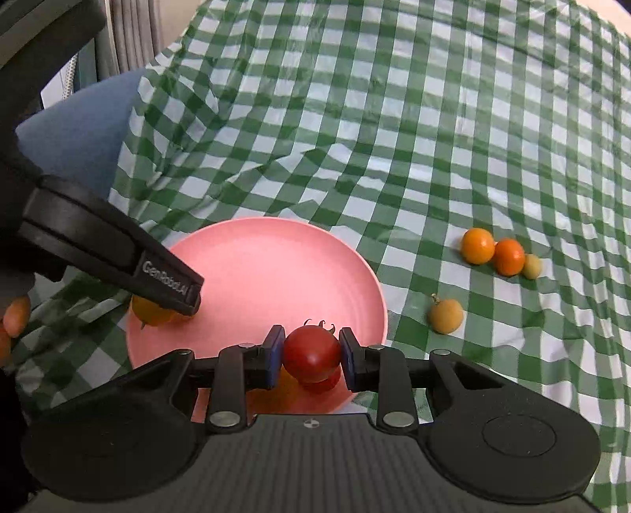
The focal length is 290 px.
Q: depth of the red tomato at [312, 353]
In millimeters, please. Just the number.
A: 120
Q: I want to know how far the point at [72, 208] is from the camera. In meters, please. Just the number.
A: 0.064
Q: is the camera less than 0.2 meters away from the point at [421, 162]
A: No
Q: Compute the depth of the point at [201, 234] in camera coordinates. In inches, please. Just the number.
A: 10.1
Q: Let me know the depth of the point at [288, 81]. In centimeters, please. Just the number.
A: 42.0
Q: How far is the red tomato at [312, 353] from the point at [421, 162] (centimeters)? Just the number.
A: 37.1
